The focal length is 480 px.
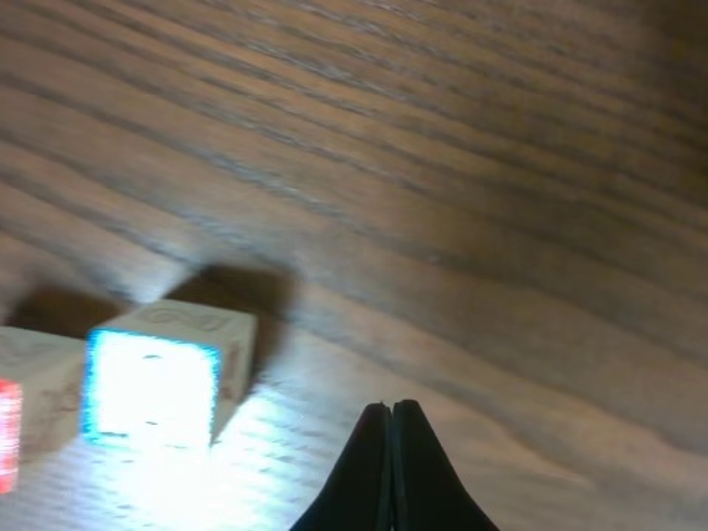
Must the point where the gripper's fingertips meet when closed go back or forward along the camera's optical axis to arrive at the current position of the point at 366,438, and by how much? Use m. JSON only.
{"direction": "back", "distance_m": 0.017}

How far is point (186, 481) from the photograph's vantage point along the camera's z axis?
0.489 ft

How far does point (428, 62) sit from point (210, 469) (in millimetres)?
134

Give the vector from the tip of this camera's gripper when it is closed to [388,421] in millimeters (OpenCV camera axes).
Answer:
(0, -7, -11)

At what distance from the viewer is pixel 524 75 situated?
4.88 inches

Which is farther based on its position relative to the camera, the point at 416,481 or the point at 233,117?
the point at 233,117

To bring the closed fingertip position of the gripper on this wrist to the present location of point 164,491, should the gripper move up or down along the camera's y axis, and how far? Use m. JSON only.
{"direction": "down", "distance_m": 0.035}

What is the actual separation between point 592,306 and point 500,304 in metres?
0.026

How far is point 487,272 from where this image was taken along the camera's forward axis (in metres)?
0.132

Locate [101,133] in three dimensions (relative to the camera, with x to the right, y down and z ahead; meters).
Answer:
(-0.069, -0.036, 0.136)

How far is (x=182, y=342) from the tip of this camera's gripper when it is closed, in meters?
0.051

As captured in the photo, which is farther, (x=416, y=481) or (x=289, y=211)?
(x=289, y=211)

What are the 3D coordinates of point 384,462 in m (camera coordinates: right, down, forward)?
(0.005, 0.029, 0.071)

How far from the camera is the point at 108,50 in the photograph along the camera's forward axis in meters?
0.132

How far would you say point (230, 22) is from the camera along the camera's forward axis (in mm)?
129

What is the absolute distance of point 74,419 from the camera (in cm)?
13.9

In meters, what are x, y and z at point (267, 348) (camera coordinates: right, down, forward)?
(-0.025, 0.024, 0.141)

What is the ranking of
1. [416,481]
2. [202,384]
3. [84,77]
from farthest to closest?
[84,77], [202,384], [416,481]

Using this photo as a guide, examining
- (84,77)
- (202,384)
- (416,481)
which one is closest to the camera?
(416,481)

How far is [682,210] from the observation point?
0.125 meters

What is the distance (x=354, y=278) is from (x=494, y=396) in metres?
0.053

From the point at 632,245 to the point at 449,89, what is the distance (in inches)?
2.61

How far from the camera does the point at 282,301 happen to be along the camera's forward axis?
0.138m

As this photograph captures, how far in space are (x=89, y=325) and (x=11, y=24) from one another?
8.4 centimetres

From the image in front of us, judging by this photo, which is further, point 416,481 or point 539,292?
point 539,292

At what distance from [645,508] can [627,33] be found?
5.37 inches

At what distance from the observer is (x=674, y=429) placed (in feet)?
0.439
